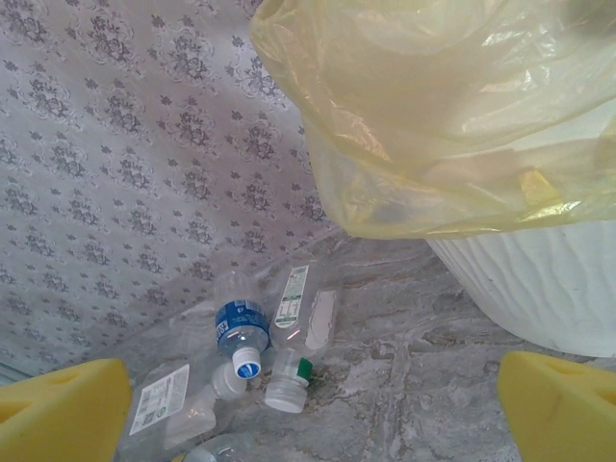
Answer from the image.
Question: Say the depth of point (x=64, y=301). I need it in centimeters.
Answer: 69.0 cm

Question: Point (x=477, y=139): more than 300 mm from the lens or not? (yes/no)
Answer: no

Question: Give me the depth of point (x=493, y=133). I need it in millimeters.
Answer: 119 mm

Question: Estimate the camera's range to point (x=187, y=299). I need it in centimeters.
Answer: 69.1 cm

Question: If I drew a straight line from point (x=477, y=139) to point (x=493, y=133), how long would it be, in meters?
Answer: 0.006 m

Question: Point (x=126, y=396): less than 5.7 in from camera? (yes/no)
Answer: yes

